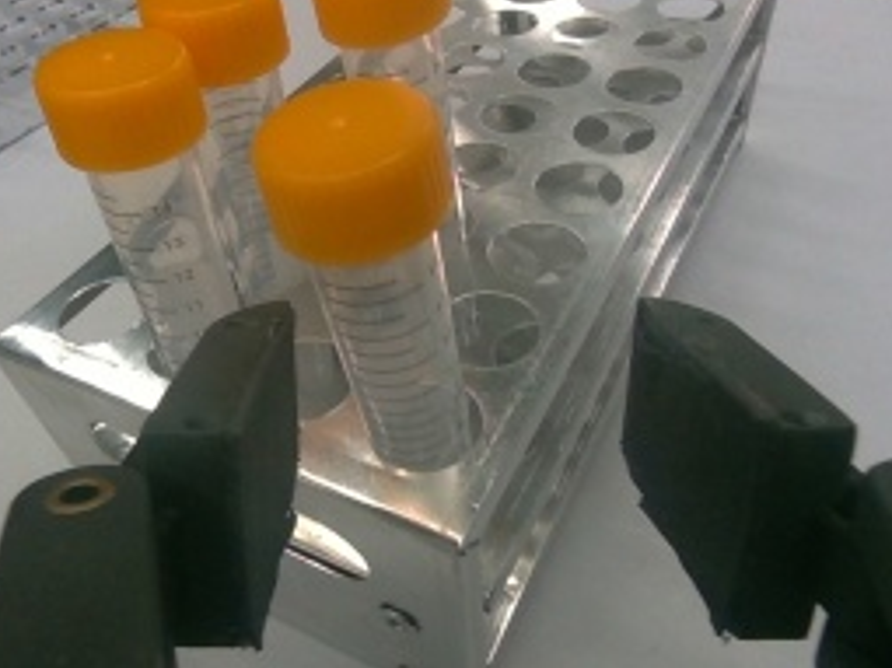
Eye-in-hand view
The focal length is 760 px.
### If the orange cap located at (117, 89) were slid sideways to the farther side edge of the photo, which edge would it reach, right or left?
right

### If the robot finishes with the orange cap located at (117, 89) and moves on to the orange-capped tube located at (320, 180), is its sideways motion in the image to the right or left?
right

